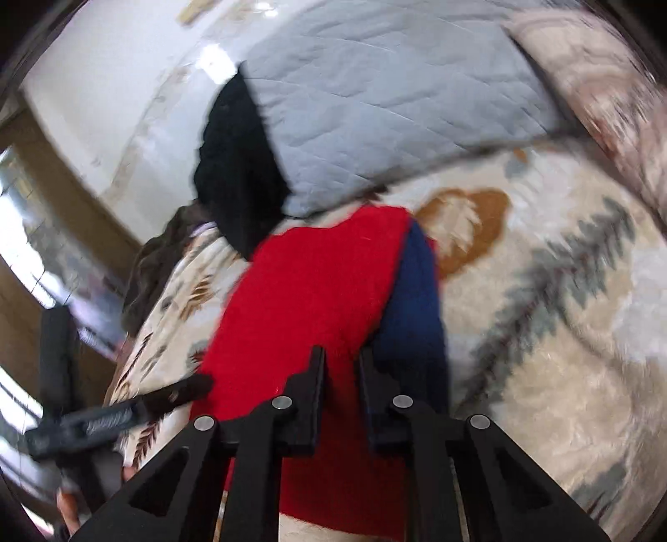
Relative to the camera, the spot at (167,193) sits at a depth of 88.6 centimeters.
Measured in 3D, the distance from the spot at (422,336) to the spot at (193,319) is 40.9 centimeters.
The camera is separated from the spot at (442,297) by 18.1 centimeters.
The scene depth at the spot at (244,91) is 35.7 centimeters.
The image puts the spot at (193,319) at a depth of 40.8 centimeters.
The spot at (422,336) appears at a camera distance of 14.4 centimeters.
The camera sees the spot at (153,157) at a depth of 74.1 centimeters.
